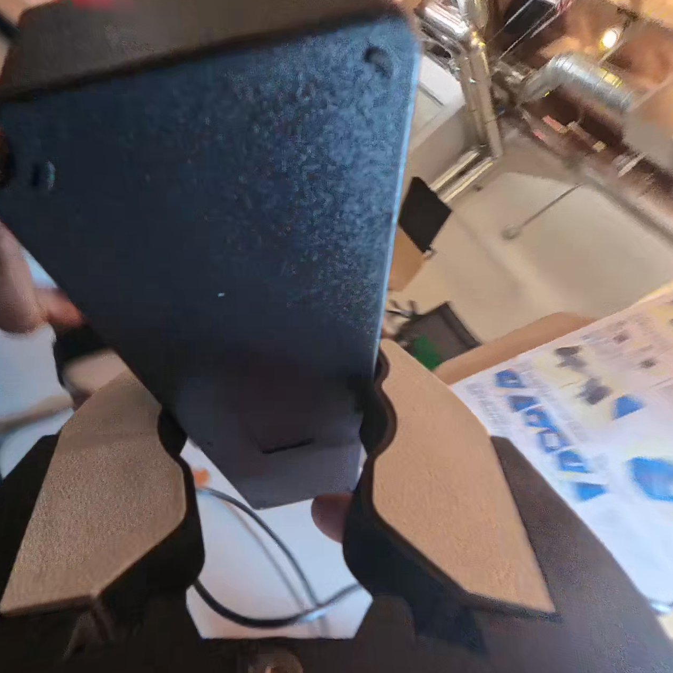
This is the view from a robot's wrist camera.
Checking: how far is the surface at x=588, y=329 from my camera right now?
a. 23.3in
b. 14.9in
a
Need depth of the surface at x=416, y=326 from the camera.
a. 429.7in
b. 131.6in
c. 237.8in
b
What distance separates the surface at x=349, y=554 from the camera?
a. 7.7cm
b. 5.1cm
a
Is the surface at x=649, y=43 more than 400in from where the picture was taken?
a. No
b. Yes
a
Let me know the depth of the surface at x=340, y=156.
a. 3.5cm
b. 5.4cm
b
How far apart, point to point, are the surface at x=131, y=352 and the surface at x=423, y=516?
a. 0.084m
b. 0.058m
b
